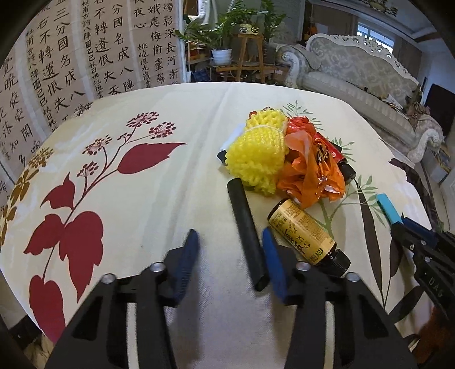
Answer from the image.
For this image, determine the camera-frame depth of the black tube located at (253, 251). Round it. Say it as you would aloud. Eleven centimetres
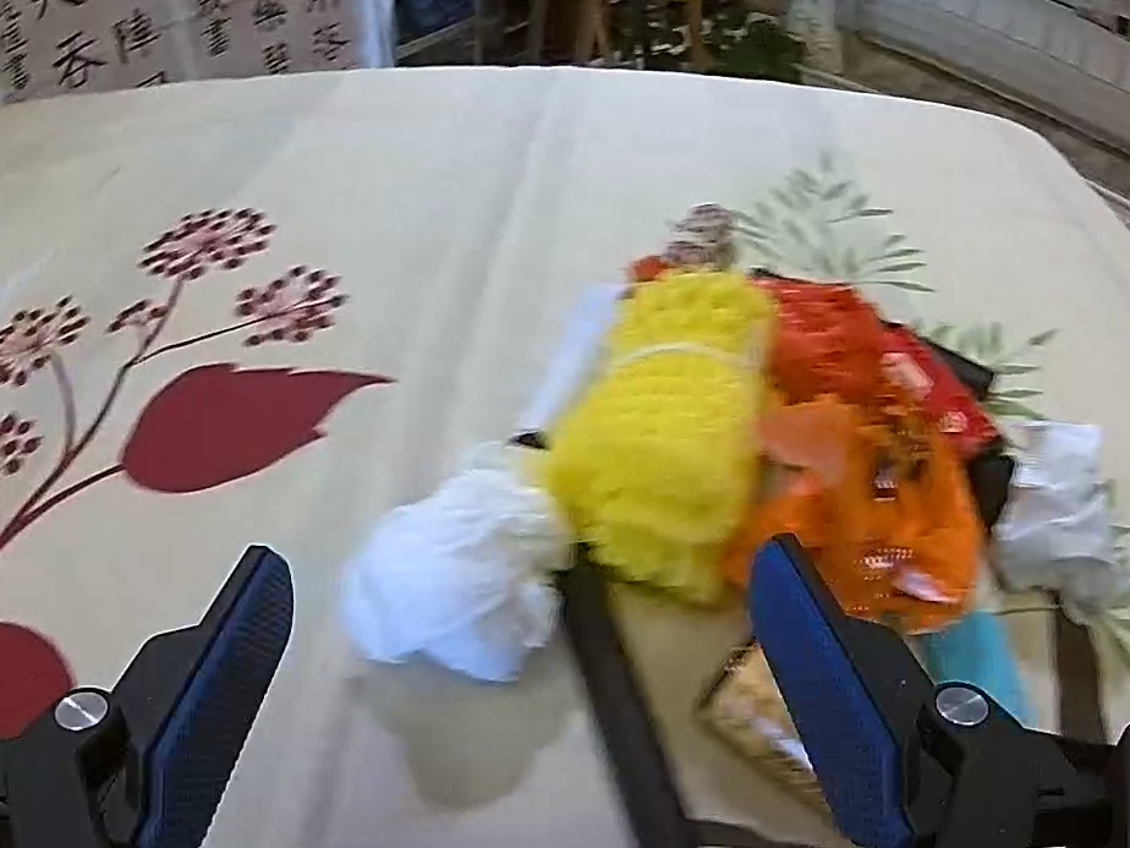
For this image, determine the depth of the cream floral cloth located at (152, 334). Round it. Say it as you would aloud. Twenty-five centimetres
